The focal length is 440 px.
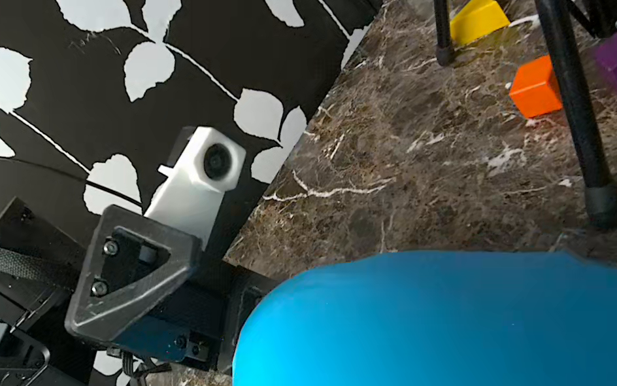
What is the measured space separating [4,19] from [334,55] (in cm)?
49.7

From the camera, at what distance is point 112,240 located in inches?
7.94

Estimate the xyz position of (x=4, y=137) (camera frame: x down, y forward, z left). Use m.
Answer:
(-0.074, 0.579, 0.425)

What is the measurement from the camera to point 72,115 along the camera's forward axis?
0.619 meters

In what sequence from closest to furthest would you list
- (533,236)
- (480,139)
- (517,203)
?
1. (533,236)
2. (517,203)
3. (480,139)

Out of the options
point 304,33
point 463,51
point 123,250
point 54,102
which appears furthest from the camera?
point 304,33

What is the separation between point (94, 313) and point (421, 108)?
16.76 inches

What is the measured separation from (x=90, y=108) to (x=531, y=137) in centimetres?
55.2

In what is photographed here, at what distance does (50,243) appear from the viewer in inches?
10.32

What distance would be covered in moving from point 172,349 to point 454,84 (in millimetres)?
400

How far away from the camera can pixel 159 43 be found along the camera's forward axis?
0.667m

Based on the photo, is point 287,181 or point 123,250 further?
point 287,181

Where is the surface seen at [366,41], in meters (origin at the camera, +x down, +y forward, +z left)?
(-0.208, 0.738, -0.081)

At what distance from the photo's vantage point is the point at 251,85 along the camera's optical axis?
742mm

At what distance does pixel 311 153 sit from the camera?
0.666 m

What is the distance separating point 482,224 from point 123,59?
20.88 inches

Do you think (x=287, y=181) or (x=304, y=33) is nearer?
(x=287, y=181)

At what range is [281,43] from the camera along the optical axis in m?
0.757

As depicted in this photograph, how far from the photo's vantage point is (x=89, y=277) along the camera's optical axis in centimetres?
19.6

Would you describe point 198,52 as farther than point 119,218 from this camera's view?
Yes

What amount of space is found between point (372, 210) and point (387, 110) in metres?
0.146

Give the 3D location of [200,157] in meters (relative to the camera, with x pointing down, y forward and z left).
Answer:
(-0.018, 0.257, 0.064)

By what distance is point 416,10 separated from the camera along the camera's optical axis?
0.671m
